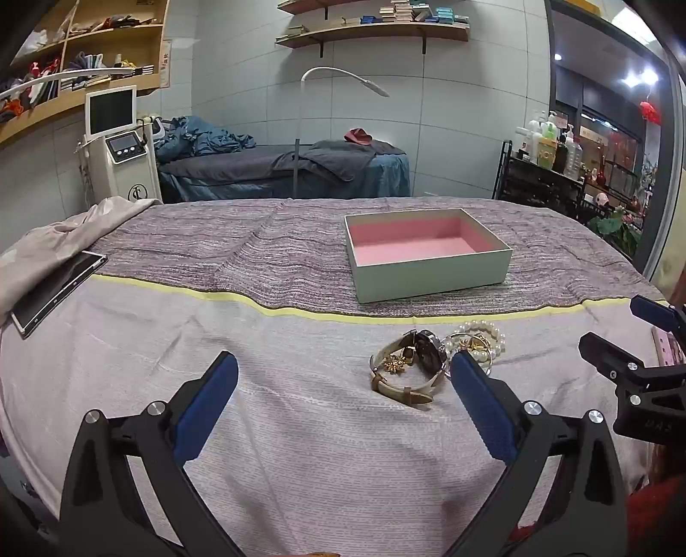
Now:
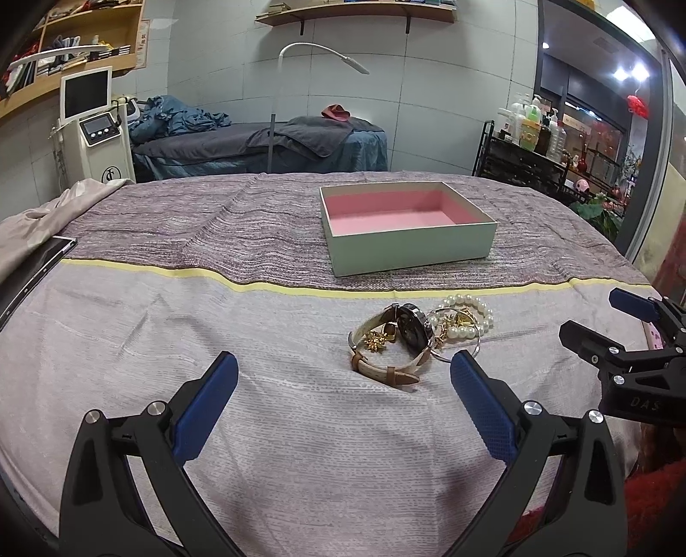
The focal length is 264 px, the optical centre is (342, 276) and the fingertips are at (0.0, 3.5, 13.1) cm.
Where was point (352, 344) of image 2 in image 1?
[373, 366]
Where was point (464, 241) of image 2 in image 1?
[481, 268]
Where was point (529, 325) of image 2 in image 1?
[540, 348]
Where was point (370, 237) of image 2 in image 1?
[392, 266]
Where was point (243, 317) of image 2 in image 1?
[274, 340]
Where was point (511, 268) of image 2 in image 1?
[525, 292]
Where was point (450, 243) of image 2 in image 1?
[468, 270]
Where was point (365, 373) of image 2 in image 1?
[384, 393]
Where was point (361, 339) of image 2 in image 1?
[381, 362]
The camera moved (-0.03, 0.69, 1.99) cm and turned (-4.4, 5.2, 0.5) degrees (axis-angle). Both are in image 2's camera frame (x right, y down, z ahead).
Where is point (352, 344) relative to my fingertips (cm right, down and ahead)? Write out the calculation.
In image 1: (373, 366)
Lens distortion: small
Corrected for the turn = (373, 366) rotated by (4.4, -5.2, -0.5) degrees = (349, 343)
Shift in x = 349 - 352 = -3 px, too small to triangulate
Depth ≈ 18.1 cm
Right of the camera = (x - centre x) × depth / focal length = (352 - 342) × 18.1 / 264 = 0.7 cm
Down from the camera = (y - centre y) × depth / focal length = (344 - 276) × 18.1 / 264 = 4.7 cm
Offset = (right, down, depth) - fingertips = (0.7, 4.7, 18.1) - (0.0, 3.5, 13.1) = (0.7, 1.2, 5.0) cm
Is that point where the fingertips would close? no
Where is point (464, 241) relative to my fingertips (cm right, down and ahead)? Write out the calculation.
In image 1: (481, 268)
Lens distortion: too large to triangulate
Depth ≈ 27.4 cm
Right of the camera ≈ 13.9 cm
Down from the camera ≈ -4.0 cm
Offset = (right, down, depth) - fingertips = (13.9, -4.0, 27.4) - (0.0, 3.5, 13.1) = (13.9, -7.5, 14.3) cm
Is that point where the fingertips would close? no
